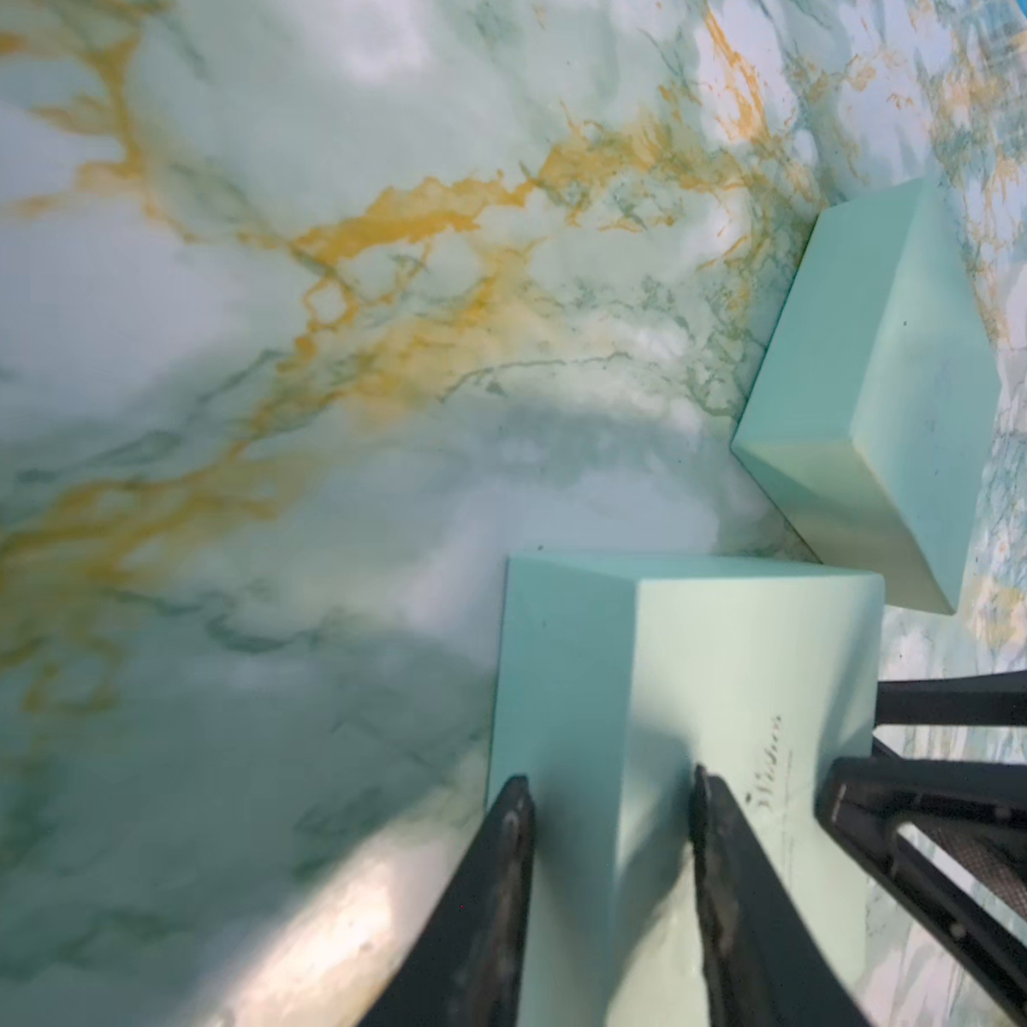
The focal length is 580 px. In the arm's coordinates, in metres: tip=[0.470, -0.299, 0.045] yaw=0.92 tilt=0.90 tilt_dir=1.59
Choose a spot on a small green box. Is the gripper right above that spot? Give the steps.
Small green box: pixel (718, 676)
Spot straight below the gripper: (595, 816)
Error right in the picture ≈ 0.019 m
Error up in the picture ≈ 0.020 m
Picture right, in the arm's axes = (cos(yaw), sin(yaw)) = (cos(0.92), sin(0.92)) = (0.606, 0.796)
Picture up, in the arm's axes = (-sin(yaw), cos(yaw)) = (-0.796, 0.606)
Move = error right · picture right + error up · picture up = 0.019 · (0.606, 0.796) + 0.020 · (-0.796, 0.606) = (-0.004, 0.027) m
New position = tip + move = (0.470, -0.299) + (-0.004, 0.027) = (0.466, -0.272) m
Length of the move = √((-0.004)² + 0.027²) = 0.027 m
Lined up (within 0.02 m)? 0.027 ≥ 0.02, so no
